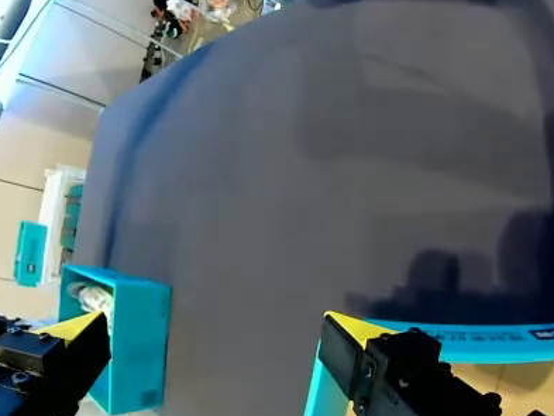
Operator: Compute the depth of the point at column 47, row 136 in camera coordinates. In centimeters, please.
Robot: 172.6 cm
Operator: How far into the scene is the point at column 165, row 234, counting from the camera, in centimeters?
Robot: 64.8 cm
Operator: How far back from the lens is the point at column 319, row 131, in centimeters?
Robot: 48.5 cm
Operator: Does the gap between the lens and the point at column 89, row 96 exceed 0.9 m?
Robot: yep
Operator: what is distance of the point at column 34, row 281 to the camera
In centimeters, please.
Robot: 130.2 cm
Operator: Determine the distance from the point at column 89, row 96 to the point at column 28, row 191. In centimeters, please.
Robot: 92.2 cm
